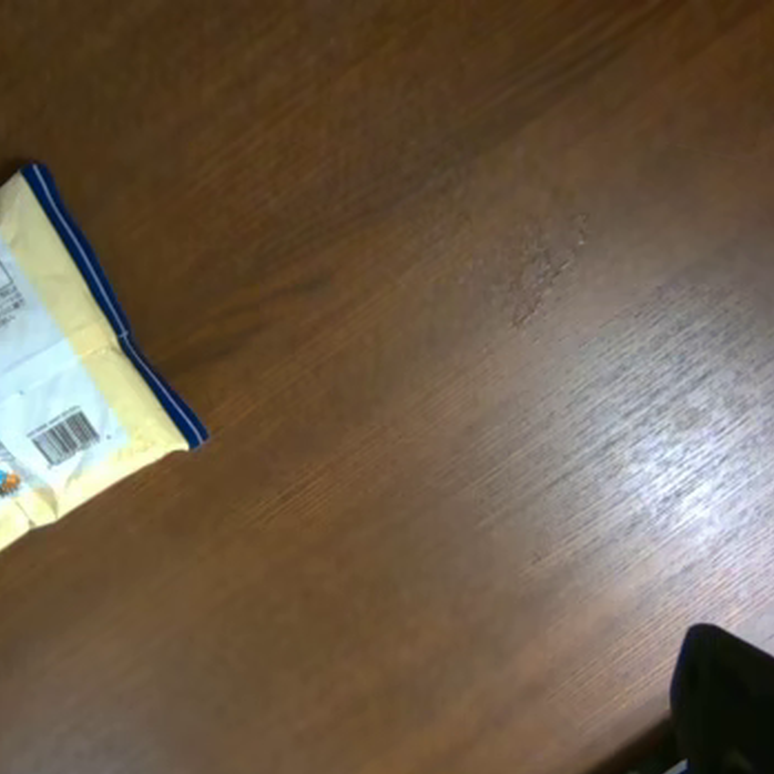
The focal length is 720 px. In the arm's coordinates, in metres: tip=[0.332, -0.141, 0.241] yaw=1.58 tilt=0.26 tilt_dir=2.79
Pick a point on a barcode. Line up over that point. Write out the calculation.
Barcode: pixel (67, 435)
Where the gripper would land: (277, 370)
Error right in the picture ≈ -0.091 m
Error up in the picture ≈ -0.024 m
Picture right, in the arm's axes = (cos(yaw), sin(yaw)) = (cos(1.58), sin(1.58)) = (-0.009, 1.000)
Picture up, in the arm's axes = (-sin(yaw), cos(yaw)) = (-1.000, -0.009)
Move = error right × picture right + error up × picture up = -0.091 × (-0.009, 1.000) + (-0.024) × (-1.000, -0.009) = (0.025, -0.091) m
Goal = tip + move = (0.332, -0.141) + (0.025, -0.091) = (0.357, -0.232) m
Distance to move = √(0.025² + (-0.091)²) = 0.094 m
Already lined up (within 0.02 m)? 0.094 ≥ 0.02, so no
